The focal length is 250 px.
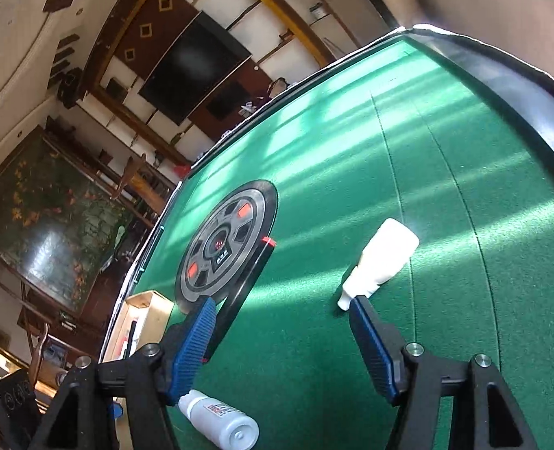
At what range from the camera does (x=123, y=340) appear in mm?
410

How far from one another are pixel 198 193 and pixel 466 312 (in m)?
0.62

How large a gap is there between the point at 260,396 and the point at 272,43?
2489mm

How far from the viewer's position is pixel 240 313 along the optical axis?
234 mm

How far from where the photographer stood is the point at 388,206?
18.7cm

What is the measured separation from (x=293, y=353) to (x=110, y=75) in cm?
348.9

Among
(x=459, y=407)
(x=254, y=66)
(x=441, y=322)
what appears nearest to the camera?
(x=459, y=407)

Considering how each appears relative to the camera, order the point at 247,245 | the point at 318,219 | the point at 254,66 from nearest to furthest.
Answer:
the point at 318,219
the point at 247,245
the point at 254,66

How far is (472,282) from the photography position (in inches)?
4.24

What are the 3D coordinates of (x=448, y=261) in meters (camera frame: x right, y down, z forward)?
(0.105, 0.022, 0.127)

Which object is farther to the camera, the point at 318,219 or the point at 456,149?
the point at 318,219

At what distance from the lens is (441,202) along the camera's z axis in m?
0.15

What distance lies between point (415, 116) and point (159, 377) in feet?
0.97

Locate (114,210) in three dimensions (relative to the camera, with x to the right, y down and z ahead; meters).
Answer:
(-2.342, -0.220, 3.068)

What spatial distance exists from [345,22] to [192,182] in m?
1.87

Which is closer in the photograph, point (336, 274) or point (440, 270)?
point (440, 270)

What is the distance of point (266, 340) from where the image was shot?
0.19 metres

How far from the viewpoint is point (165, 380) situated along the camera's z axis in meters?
0.06

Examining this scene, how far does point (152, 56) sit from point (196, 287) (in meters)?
2.82

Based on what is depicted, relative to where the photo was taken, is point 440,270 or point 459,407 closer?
point 459,407

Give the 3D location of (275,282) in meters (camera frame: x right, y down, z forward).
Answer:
(-0.001, 0.053, 0.227)

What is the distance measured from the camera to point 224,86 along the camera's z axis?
2.28 m

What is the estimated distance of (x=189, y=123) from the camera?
106.11 inches
